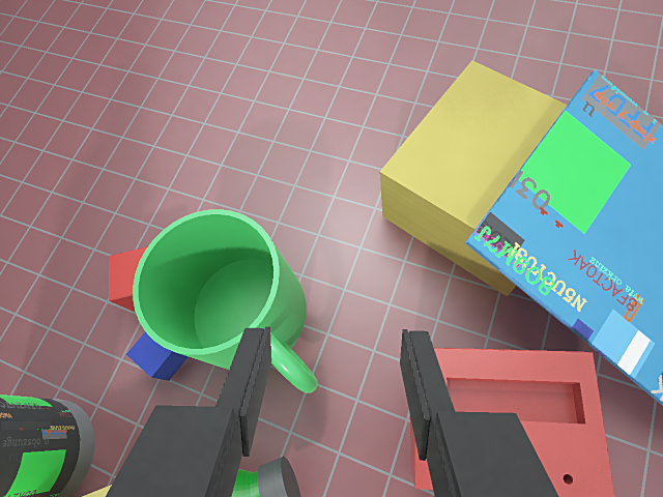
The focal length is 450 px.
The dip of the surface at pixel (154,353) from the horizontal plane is 0°.
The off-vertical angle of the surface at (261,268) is 90°.
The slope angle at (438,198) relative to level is 0°.
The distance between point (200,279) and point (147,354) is 0.058 m.
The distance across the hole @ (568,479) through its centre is 0.004 m.
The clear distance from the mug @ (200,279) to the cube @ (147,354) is 0.005 m.
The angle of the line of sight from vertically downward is 23°.
